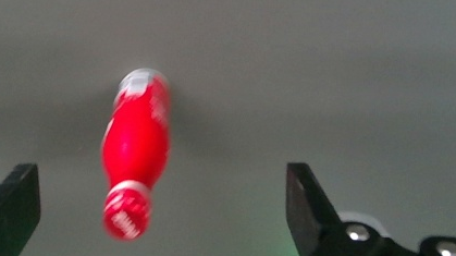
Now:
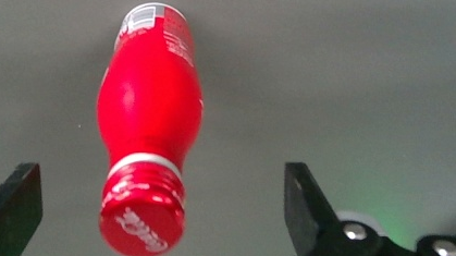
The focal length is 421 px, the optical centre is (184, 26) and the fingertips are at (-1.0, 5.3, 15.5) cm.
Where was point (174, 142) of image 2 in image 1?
[148, 176]
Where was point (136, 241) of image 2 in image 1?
[120, 231]
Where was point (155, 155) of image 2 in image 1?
[138, 183]
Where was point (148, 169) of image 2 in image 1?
[133, 191]
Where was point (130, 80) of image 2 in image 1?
[124, 134]
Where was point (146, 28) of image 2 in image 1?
[137, 94]
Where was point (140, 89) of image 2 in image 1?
[132, 139]
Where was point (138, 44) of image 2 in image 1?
[131, 107]
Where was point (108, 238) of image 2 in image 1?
[104, 228]
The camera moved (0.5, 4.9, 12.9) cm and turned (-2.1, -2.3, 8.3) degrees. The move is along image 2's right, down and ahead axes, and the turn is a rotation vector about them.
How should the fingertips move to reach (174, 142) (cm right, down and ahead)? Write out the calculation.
In image 1: (148, 176)
Lens distortion: small
With the camera's turn undone = (148, 176) rotated by (2.1, 2.3, -8.3) degrees = (186, 161)
Shift in y = 161 − 142 = 19 px
Pixels from centre = 161 − 26 = 135 px
Depth = (focal length × move down − pixels from centre × move ahead) ÷ shift = (421 × 4.9 − 135 × 12.9) ÷ 19 = (2062.9 − 1741.5) ÷ 19 = 321.4 ÷ 19 = 16.9 cm
Right of the camera = (x − centre x) × depth ÷ focal length = (174 − 184) × 16.9 ÷ 421 = -0.4 cm
Down from the camera = (y − centre y) × depth ÷ focal length = (142 − 26) × 16.9 ÷ 421 = 4.7 cm
Offset = (right, down, depth) − fingertips = (-0.4, 4.7, 16.9) − (-1.0, 5.3, 15.5) = (0.6, -0.6, 1.4) cm
Would the fingertips close on that exact spot? maybe
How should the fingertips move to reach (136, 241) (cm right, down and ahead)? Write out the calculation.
In image 1: (120, 231)
Lens distortion: small
With the camera's turn undone = (120, 231) rotated by (2.1, 2.3, -8.3) degrees = (167, 217)
Shift in x = 167 − 136 = 31 px
Pixels from centre = 167 − 184 = -17 px
Depth = (focal length × move right − pixels from centre × move ahead) ÷ shift = (421 × 0.5 − (-17) × 12.9) ÷ 31 = (210.5 − (-219.3)) ÷ 31 = 429.8 ÷ 31 = 13.9 cm
Right of the camera = (x − centre x) × depth ÷ focal length = (136 − 184) × 13.9 ÷ 421 = -1.6 cm
Down from the camera = (y − centre y) × depth ÷ focal length = (241 − 26) × 13.9 ÷ 421 = 7.1 cm
Offset = (right, down, depth) − fingertips = (-1.6, 7.1, 13.9) − (-1.0, 5.3, 15.5) = (-0.6, 1.8, -1.6) cm
Would the fingertips close on that exact spot? maybe
